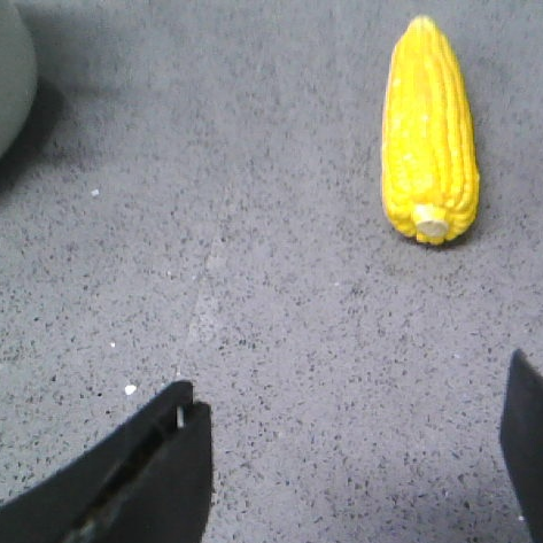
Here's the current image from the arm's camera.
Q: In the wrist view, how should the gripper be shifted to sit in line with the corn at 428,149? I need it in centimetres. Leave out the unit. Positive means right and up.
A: +4.0, +2.3
